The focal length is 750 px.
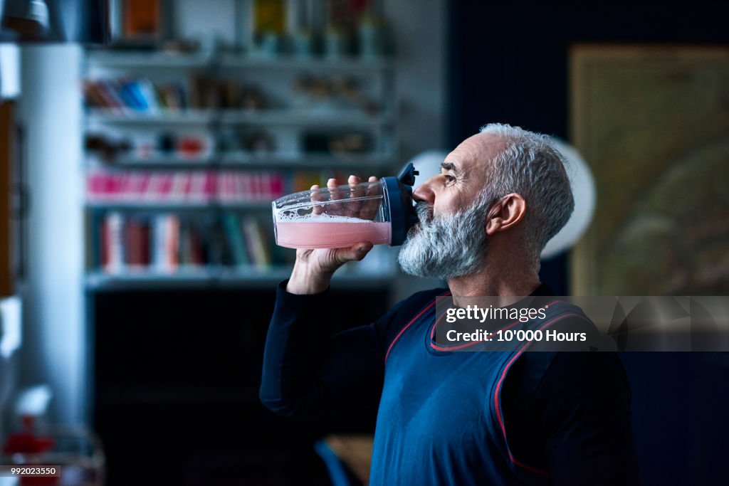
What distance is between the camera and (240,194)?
4.52 metres

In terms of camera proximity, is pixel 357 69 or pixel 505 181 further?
pixel 357 69

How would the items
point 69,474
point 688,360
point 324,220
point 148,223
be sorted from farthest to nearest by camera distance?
point 148,223 > point 69,474 > point 688,360 > point 324,220

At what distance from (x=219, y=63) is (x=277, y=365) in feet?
11.9

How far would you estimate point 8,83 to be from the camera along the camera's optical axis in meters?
3.95

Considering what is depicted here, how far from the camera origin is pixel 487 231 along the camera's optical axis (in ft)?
3.78

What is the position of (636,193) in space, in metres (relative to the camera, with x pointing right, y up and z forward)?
(1.63, 0.29, 4.50)

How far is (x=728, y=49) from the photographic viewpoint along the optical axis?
15.1ft

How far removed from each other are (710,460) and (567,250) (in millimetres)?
2586

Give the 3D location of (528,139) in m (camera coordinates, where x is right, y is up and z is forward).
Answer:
(0.25, 0.16, 1.16)

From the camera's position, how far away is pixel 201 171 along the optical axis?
467 cm

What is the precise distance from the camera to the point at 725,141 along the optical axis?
4562mm

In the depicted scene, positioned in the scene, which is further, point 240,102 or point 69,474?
point 240,102

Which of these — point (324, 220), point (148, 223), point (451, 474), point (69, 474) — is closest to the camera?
point (451, 474)

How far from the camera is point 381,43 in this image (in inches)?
183

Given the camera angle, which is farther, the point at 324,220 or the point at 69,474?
the point at 69,474

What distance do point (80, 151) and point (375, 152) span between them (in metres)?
1.83

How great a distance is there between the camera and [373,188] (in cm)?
118

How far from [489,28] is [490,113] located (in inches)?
20.7

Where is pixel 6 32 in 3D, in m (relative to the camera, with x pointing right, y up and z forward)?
(-0.61, 0.36, 1.28)

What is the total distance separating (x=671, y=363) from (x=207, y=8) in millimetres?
3679

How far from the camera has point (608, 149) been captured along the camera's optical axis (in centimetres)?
446

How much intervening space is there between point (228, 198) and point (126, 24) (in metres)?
1.25
